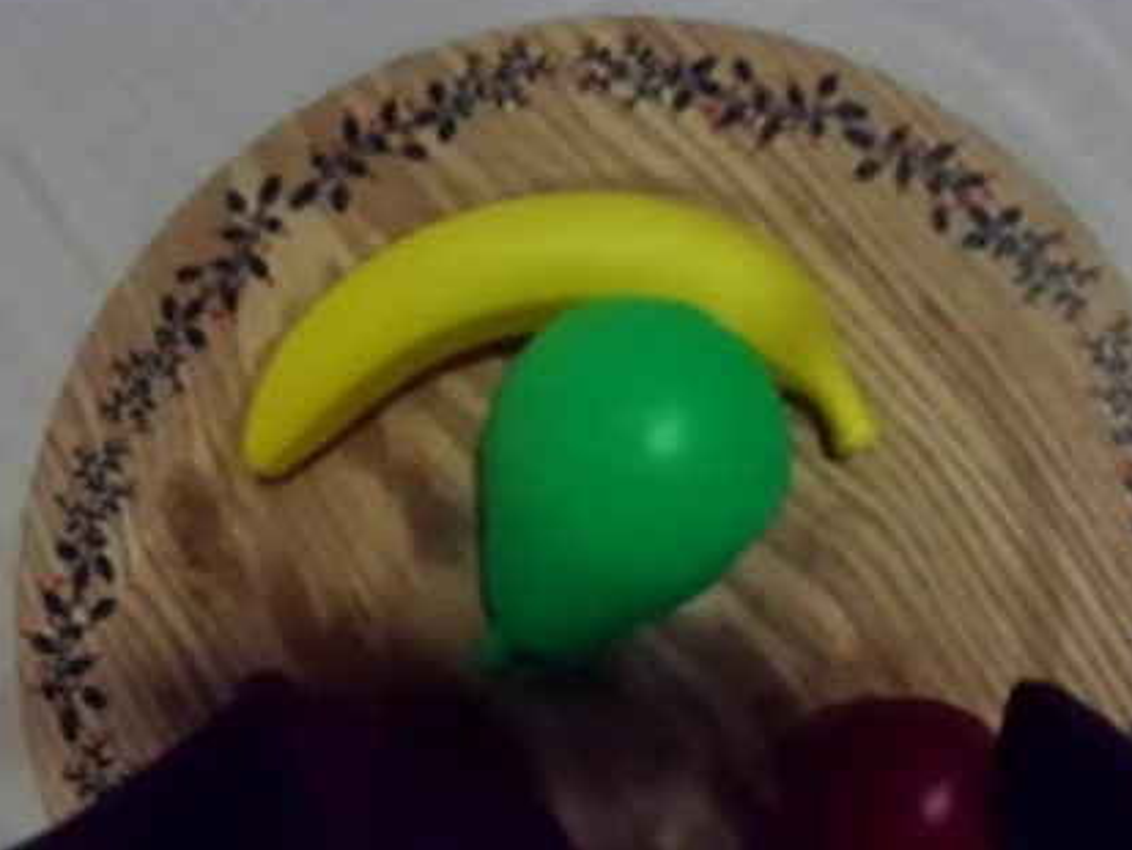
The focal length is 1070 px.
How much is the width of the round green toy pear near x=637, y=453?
around 65mm
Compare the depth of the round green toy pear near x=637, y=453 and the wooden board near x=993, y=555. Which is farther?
the wooden board
